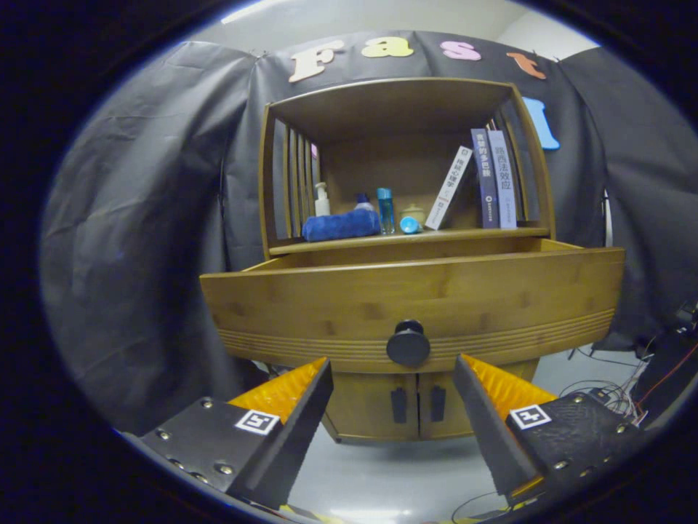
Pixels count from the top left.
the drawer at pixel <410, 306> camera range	21.8 centimeters.
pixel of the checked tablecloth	Not in frame.
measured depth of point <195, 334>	62.5 centimeters.
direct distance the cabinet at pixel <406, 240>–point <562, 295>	26.4 centimeters.
